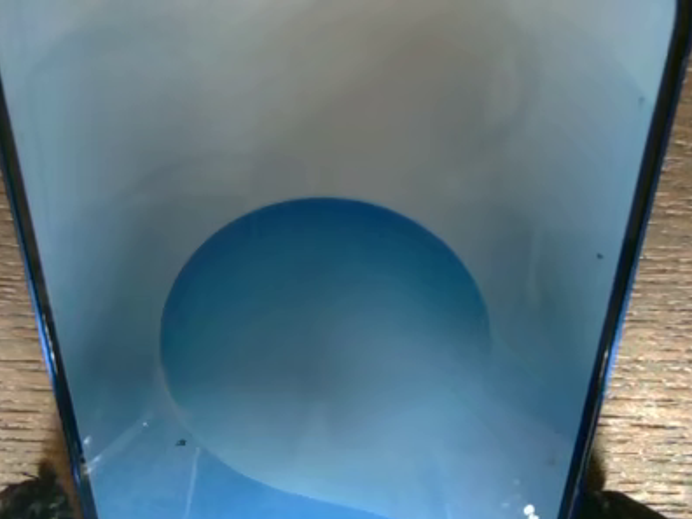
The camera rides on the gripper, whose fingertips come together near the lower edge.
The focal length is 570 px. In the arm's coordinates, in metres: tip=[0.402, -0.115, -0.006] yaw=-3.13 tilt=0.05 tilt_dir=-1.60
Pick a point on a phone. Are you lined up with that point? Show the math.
Phone: at (329, 184)
Going straight down, the gripper lands at: (327, 516)
Offset right in the picture ~ 0.000 m
Offset up in the picture ~ 0.055 m
Picture right, in the arm's axes = (cos(yaw), sin(yaw)) = (cos(-3.13), sin(-3.13)) = (-1.000, -0.012)
Picture up, in the arm's axes = (-sin(yaw), cos(yaw)) = (0.012, -1.000)
Move = offset right * picture right + offset up * picture up = 0.000 * (-1.000, -0.012) + 0.055 * (0.012, -1.000) = (0.001, -0.055) m
Goal = tip + move = (0.402, -0.115) + (0.001, -0.055) = (0.403, -0.170) m
Distance to move = sqrt(0.001**2 + (-0.055)**2) = 0.055 m
Lined up (within 0.02 m)? 0.055 >= 0.02, so no
